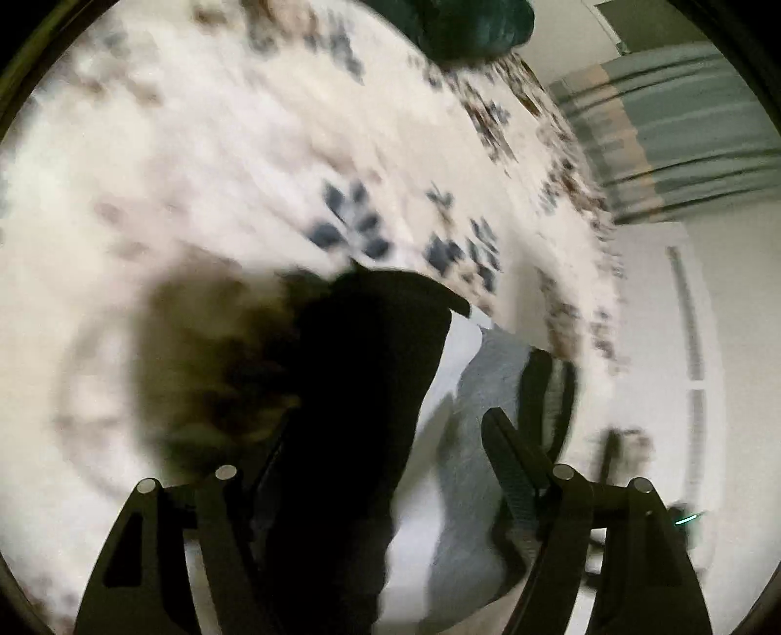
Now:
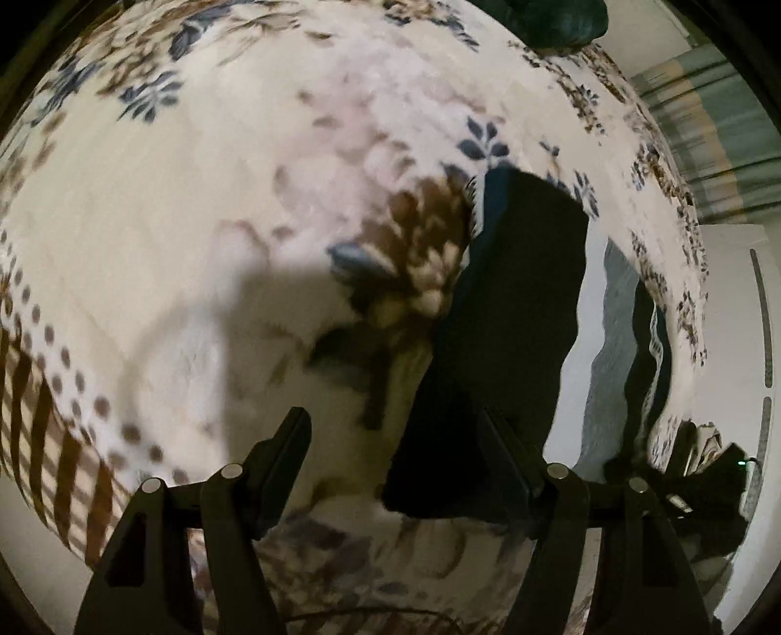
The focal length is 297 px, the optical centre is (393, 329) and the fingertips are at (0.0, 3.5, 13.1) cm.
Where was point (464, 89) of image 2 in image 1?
[328, 139]
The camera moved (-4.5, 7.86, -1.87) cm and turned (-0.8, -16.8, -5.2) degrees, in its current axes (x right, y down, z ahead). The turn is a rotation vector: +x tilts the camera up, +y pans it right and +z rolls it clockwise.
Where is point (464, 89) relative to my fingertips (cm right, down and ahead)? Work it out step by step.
In image 1: (328, 139)
Lens distortion: too large to triangulate
Depth ≈ 19.8 cm
Right of the camera ≈ 6.4 cm
Down from the camera ≈ -21.8 cm
From the fingertips = (right, down, depth) − fingertips = (6.4, -21.8, 19.8) − (0.0, 3.5, 13.1) = (6.4, -25.3, 6.7) cm
Between the fingers? no
